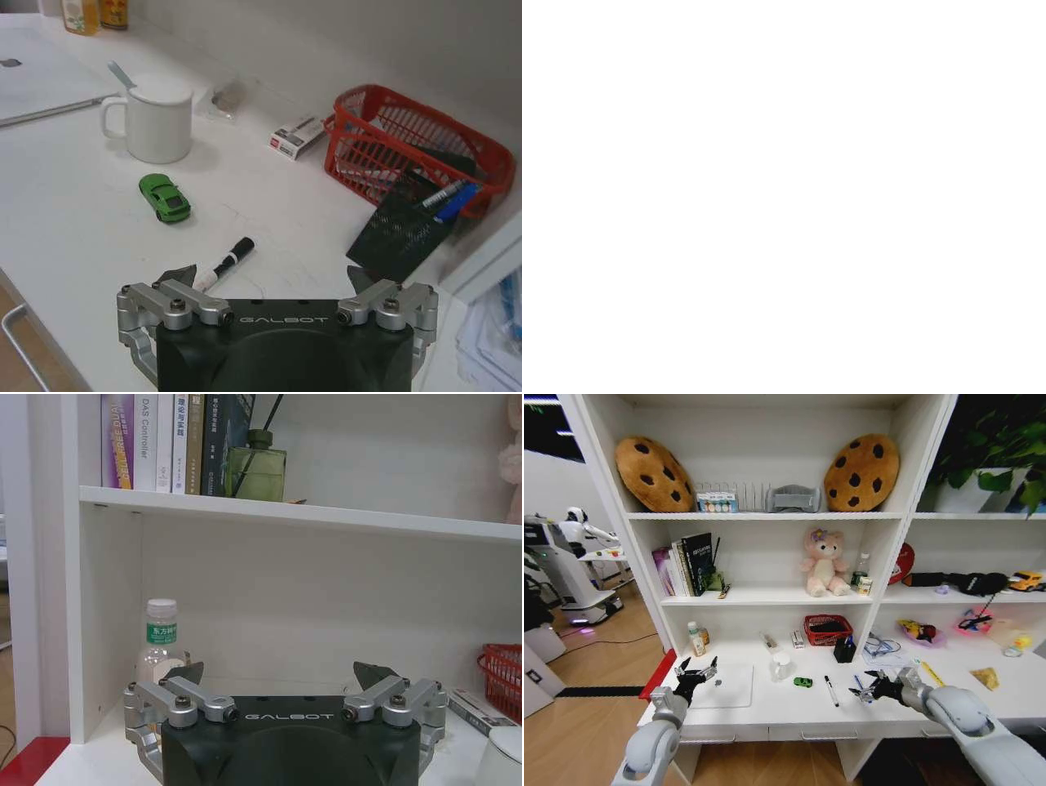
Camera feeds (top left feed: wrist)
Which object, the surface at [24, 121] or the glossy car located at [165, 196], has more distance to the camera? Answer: The surface at [24, 121].
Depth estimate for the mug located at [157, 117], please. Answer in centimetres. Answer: Roughly 40.3 cm.
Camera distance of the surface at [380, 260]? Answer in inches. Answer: Roughly 14.8 in.
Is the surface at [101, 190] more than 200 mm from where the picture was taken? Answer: Yes.
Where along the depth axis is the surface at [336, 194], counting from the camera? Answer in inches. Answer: Roughly 19.5 in.
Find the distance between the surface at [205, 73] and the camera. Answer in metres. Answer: Roughly 0.712 m.
